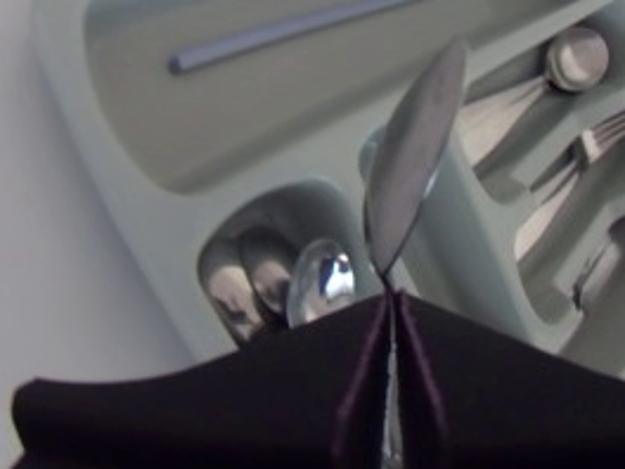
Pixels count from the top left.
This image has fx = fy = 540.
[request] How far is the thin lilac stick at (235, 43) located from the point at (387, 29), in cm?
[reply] ~8.7 cm
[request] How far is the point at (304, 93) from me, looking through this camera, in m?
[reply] 0.220 m from the camera.
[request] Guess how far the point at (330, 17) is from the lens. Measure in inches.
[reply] The depth is 9.0 in.
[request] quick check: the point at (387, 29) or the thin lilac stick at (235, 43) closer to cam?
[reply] Pretty sure it's the thin lilac stick at (235, 43).
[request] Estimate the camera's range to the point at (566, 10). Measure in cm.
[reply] That's 25.1 cm.
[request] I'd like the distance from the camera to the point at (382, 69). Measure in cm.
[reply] I'd estimate 24.5 cm.
